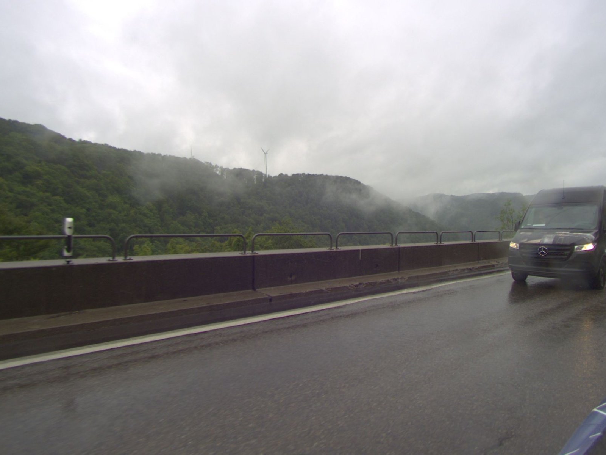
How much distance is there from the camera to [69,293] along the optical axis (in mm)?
5648

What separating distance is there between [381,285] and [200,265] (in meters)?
4.47

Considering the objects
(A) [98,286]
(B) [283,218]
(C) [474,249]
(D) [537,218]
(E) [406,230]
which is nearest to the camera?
(A) [98,286]

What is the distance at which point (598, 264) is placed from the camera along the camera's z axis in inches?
340

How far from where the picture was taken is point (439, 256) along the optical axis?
1231 cm

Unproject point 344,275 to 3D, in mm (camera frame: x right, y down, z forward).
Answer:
(1040, 1142, 9394)

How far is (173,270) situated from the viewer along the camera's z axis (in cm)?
663

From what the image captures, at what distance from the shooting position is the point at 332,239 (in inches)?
367

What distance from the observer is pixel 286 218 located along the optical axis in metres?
47.7

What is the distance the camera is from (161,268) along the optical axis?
6.50 m

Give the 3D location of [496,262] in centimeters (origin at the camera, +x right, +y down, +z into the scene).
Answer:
(706, 121, 1371)

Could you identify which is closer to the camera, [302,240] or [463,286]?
[463,286]

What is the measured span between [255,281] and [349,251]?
112 inches

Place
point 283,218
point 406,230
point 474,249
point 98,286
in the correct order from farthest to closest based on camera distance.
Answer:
1. point 283,218
2. point 474,249
3. point 406,230
4. point 98,286

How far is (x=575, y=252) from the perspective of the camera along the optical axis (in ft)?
28.9

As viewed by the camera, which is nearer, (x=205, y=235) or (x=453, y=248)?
(x=205, y=235)

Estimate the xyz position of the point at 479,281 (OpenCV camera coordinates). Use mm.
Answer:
(4599, 1360, 9820)

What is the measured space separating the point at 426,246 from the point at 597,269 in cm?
430

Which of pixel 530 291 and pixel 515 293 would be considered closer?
pixel 515 293

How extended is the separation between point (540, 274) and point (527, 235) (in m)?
1.04

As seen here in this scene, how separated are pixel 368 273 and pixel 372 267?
0.21m

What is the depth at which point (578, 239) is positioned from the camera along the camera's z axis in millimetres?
8777

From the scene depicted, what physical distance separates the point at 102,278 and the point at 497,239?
47.8 ft
